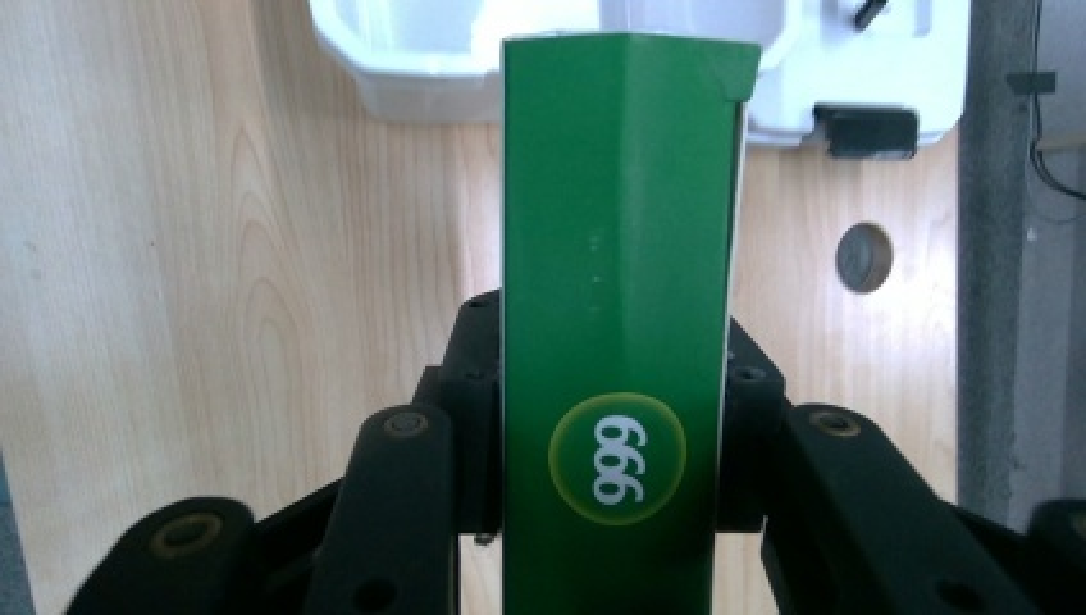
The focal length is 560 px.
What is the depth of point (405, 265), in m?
0.307
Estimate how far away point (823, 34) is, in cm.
32.7
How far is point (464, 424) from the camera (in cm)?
8.0
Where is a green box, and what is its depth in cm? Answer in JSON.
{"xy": [623, 101], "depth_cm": 6.6}
